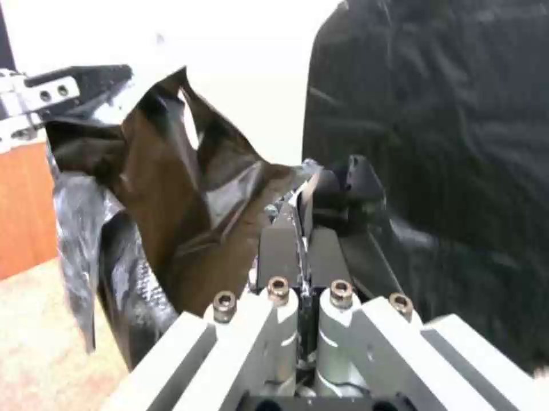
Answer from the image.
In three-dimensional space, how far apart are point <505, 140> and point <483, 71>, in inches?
2.1

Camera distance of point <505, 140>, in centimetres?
25.3

